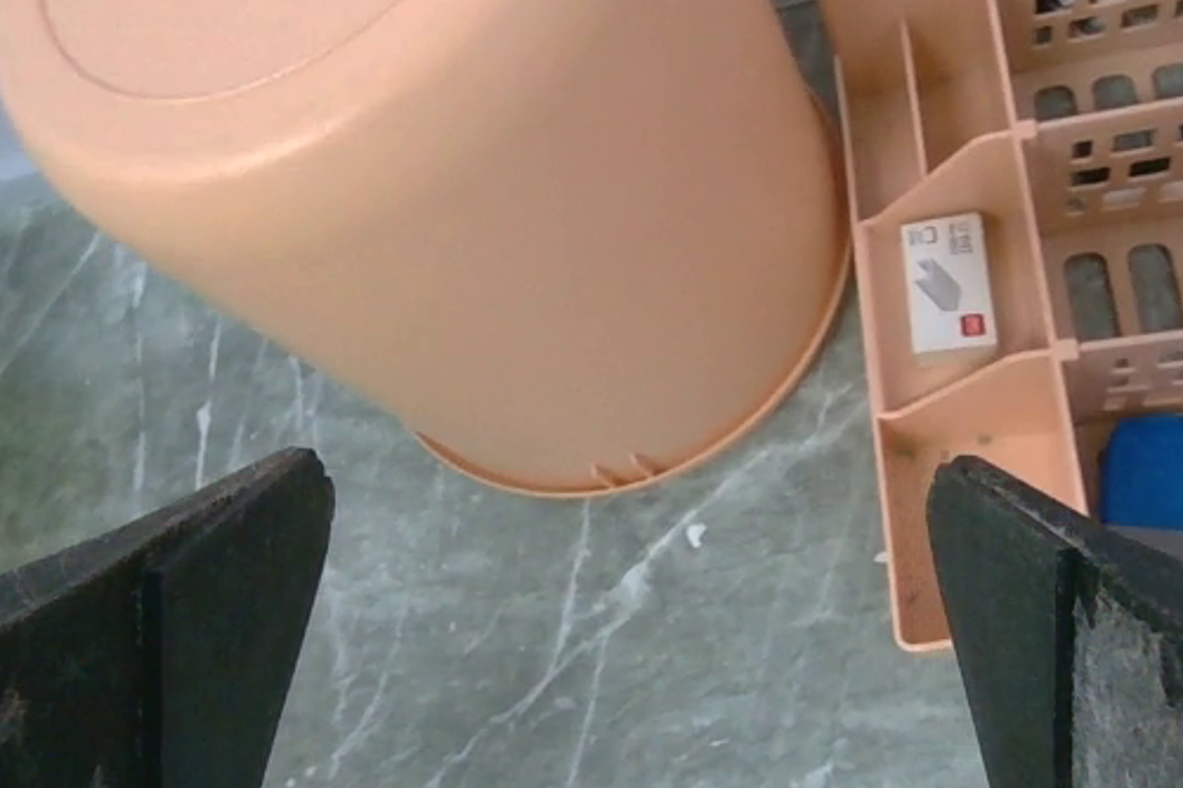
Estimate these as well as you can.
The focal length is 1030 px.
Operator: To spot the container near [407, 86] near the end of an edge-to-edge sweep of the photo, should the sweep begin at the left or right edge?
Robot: Right.
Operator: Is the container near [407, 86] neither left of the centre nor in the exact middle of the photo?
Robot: No.
